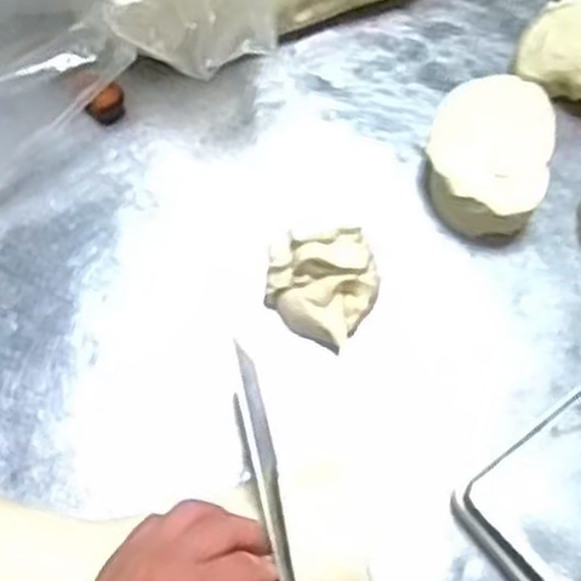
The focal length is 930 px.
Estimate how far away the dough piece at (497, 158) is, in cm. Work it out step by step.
Opposite edges: (489, 75), (489, 240)
True span ≈ 12.0 cm
Apparent span = 240 - 75 = 165 px
Depth = focal length · true span / apparent span = 930 · 12.0 / 165 = 67.6 cm
